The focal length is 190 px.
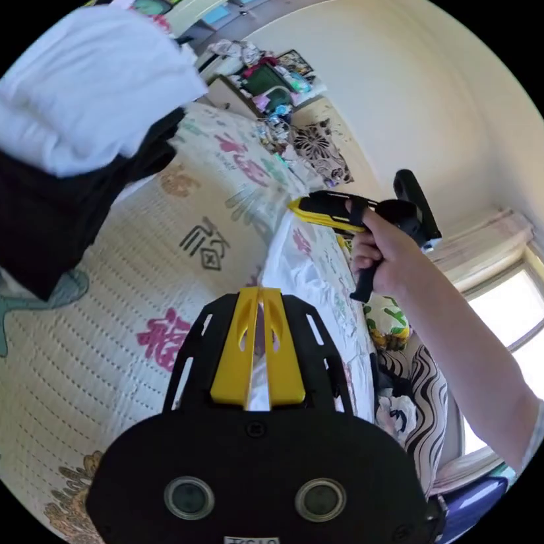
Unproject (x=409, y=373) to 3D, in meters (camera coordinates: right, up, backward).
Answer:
(1.063, -0.744, -1.047)

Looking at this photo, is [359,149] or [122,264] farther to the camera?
[359,149]

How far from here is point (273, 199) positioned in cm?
53.6

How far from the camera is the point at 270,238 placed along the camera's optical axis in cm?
41.5

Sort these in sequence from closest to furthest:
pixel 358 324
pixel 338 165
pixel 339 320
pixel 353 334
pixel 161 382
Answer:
pixel 161 382 → pixel 339 320 → pixel 353 334 → pixel 358 324 → pixel 338 165

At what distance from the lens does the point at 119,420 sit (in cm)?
8.3

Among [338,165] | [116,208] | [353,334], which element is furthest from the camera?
[338,165]

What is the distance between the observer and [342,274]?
40.60 inches

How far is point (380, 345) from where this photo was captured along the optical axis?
1.31 metres

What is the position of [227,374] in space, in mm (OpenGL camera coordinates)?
(-17, -41, -65)

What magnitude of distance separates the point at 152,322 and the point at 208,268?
106mm

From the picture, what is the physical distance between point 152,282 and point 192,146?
0.33m

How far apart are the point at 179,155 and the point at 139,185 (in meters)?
0.13

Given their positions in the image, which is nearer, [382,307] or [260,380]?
[260,380]

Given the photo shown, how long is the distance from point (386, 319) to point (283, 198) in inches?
44.80

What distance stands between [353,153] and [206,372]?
7.996ft

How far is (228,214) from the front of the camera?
0.32 meters

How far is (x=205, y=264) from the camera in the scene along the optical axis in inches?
9.24

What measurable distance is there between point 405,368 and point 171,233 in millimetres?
1661

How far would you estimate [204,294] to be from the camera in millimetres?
214

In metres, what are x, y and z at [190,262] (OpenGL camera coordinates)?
(-0.100, 0.012, -0.215)

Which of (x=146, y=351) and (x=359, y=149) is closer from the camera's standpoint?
(x=146, y=351)

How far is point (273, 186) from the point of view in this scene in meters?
0.63
